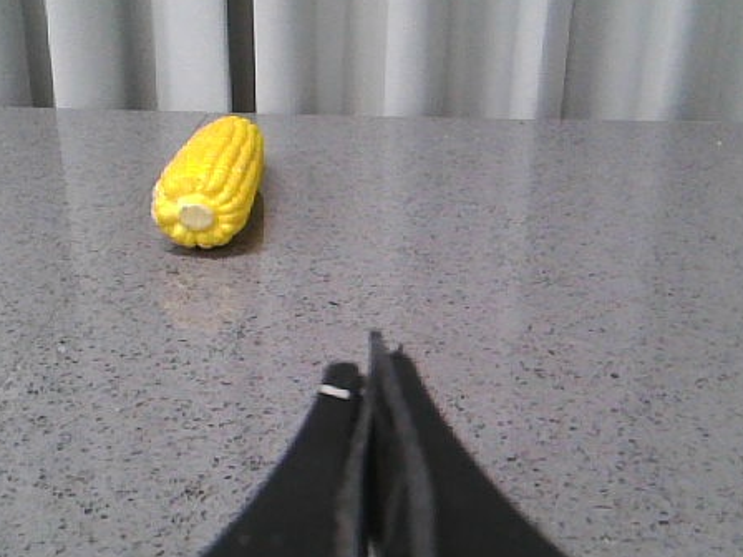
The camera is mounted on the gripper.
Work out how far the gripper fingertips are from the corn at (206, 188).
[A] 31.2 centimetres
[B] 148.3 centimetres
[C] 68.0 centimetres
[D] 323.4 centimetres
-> A
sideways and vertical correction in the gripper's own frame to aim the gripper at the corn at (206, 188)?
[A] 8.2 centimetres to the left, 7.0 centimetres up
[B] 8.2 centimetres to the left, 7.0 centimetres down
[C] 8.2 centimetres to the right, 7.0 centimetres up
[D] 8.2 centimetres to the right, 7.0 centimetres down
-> B
